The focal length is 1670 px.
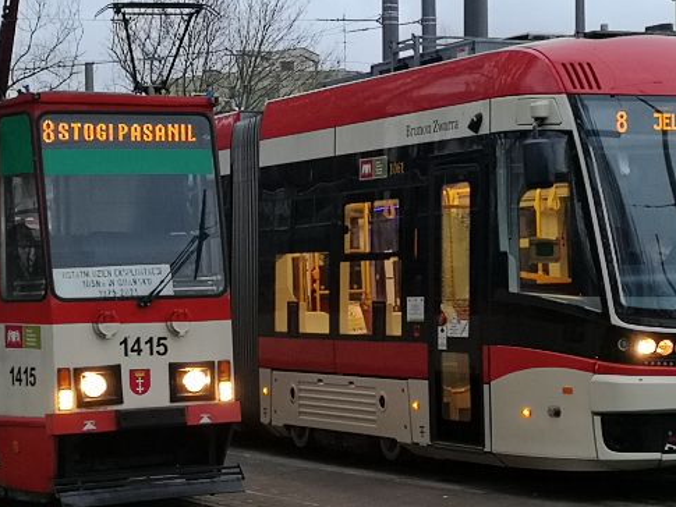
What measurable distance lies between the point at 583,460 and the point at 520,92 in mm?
2871

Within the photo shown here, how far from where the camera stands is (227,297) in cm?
1210

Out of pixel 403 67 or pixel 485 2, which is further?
pixel 485 2

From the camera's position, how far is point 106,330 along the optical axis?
453 inches

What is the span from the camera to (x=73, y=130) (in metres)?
11.6

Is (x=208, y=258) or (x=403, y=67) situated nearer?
(x=208, y=258)

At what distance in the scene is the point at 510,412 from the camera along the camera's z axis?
12917mm

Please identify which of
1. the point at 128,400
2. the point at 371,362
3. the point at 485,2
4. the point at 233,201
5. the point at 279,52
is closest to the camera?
the point at 128,400

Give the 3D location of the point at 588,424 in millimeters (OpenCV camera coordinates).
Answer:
(1840, 1253, 12314)

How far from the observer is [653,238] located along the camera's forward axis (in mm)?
12413

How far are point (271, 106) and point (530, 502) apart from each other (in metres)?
5.78

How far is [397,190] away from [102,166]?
3613 mm

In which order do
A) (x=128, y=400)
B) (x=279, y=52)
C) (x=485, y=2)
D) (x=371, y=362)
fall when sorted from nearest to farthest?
(x=128, y=400)
(x=371, y=362)
(x=485, y=2)
(x=279, y=52)

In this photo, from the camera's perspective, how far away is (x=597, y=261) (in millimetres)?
12293

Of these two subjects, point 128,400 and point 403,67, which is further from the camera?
point 403,67

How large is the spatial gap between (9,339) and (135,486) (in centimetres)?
139

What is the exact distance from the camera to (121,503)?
1178cm

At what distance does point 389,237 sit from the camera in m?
14.6

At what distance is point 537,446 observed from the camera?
12.7m

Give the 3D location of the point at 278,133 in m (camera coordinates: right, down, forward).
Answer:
(-0.60, -1.20, 16.62)

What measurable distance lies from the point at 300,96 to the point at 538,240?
13.7 feet

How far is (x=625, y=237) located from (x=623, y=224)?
98 millimetres

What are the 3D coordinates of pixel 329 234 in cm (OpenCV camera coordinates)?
(-8, -18, 1557)
